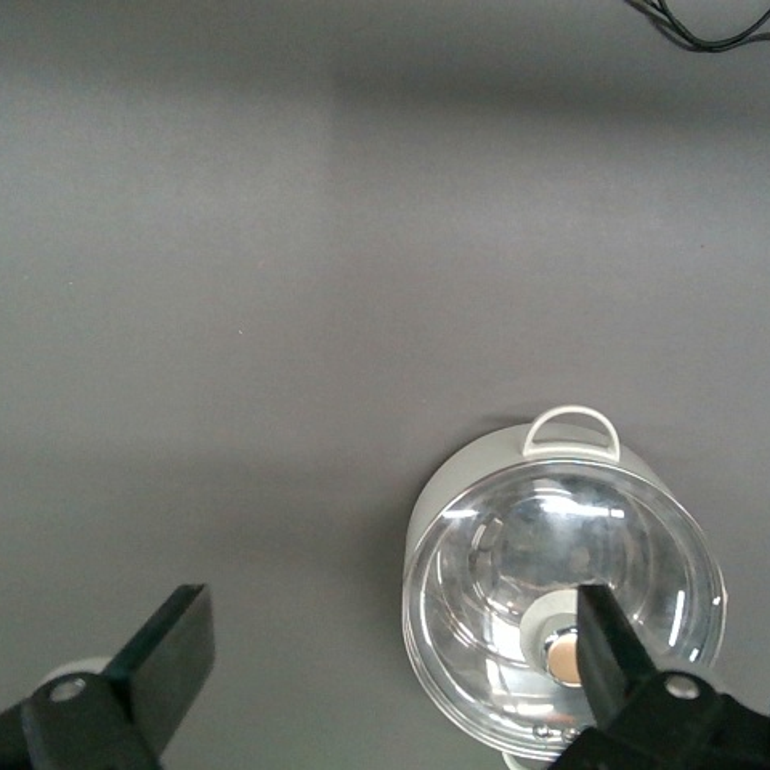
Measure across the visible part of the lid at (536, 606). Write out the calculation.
Actual span ≈ 23.2 cm
Edges: (419, 678), (687, 514)
Span in pixels = √((687 − 419)² + (678 − 514)²) = 314 px
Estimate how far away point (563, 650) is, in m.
0.401
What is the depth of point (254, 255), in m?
0.561
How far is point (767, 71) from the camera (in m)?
0.528
